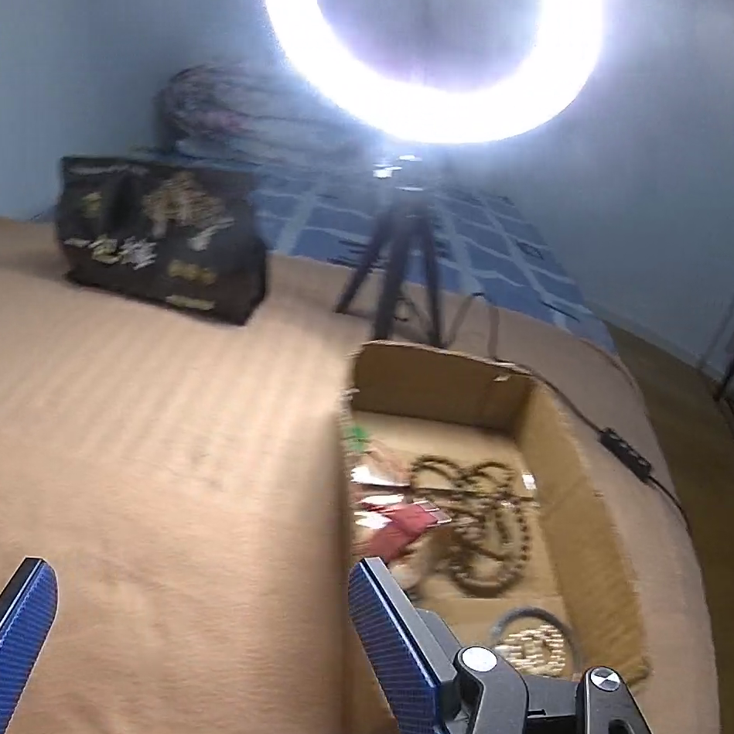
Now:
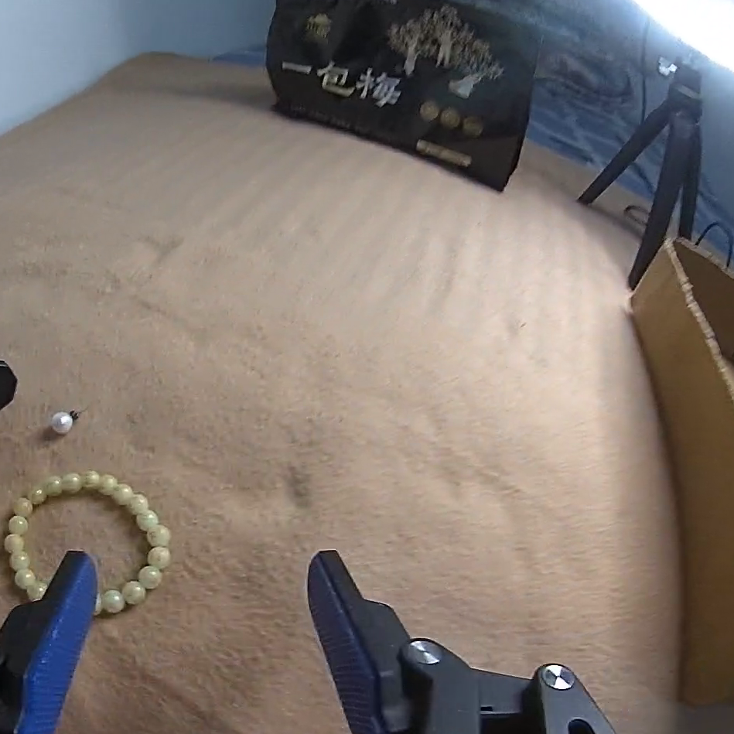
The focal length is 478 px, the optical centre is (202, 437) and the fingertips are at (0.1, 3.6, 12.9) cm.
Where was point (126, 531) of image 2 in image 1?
out of view
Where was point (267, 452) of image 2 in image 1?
out of view
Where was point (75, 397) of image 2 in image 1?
out of view
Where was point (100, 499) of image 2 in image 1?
out of view
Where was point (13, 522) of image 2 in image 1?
out of view
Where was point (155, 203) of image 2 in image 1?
out of view
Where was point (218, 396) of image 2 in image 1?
out of view
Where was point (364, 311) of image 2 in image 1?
[71, 465]
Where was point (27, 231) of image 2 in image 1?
out of view
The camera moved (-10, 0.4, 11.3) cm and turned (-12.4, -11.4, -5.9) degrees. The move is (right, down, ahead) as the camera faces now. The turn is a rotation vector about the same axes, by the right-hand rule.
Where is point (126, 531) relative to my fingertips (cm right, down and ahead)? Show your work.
Match in image 1: out of view, so can't triangulate
Depth by eye ≈ 16.6 cm
Right of the camera = (x - centre x) · depth / focal length = (126 - 202) · 16.6 / 478 = -2.6 cm
Down from the camera = (y - centre y) · depth / focal length = (531 - 437) · 16.6 / 478 = 3.3 cm
From the fingertips = (right, down, depth) - fingertips = (-2.6, 3.3, 16.6) - (0.1, 3.6, 12.9) = (-2.7, -0.3, 3.7) cm
Is that point where the fingertips would close? no
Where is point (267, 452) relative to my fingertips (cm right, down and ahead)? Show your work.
Match in image 1: out of view, so can't triangulate
Depth by eye ≈ 17.7 cm
Right of the camera = (x - centre x) · depth / focal length = (267 - 202) · 17.7 / 478 = 2.4 cm
Down from the camera = (y - centre y) · depth / focal length = (452 - 437) · 17.7 / 478 = 0.6 cm
From the fingertips = (right, down, depth) - fingertips = (2.4, 0.6, 17.7) - (0.1, 3.6, 12.9) = (2.3, -3.0, 4.8) cm
Is that point where the fingertips would close? no
